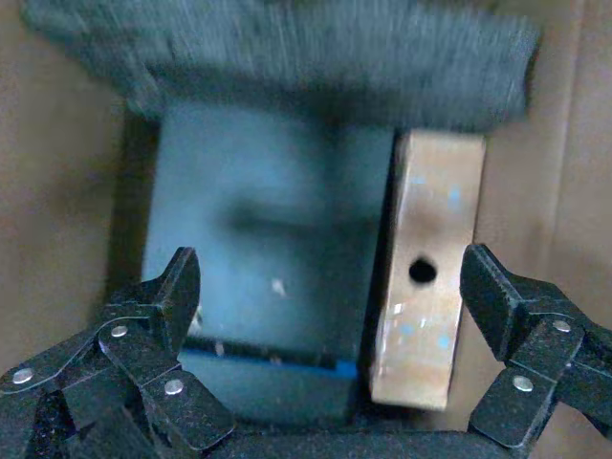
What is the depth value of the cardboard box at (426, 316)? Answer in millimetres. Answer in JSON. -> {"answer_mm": 281}
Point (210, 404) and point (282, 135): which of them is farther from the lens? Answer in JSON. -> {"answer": "point (282, 135)"}
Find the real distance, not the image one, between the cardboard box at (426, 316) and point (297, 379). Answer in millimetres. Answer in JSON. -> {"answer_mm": 101}
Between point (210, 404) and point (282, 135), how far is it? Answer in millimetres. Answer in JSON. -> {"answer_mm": 248}
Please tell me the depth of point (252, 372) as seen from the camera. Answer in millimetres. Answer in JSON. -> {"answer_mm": 294}
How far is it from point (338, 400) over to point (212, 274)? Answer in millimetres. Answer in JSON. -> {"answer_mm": 128}
